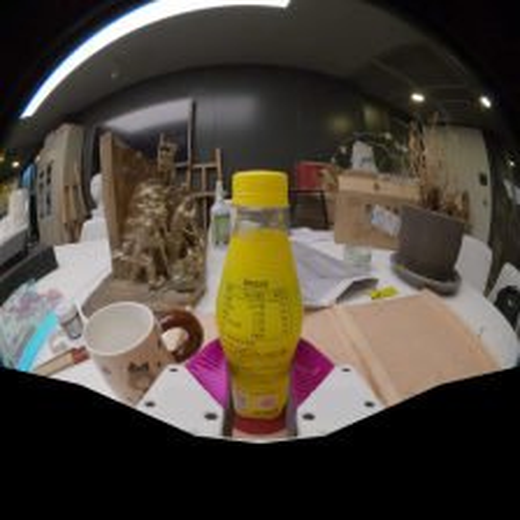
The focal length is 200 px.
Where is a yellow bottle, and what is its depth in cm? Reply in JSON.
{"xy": [258, 300], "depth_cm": 10.3}
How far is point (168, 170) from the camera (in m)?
0.522
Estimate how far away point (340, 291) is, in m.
0.377
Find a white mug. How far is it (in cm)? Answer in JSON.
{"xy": [124, 340], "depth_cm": 18.3}
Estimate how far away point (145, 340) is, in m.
0.140
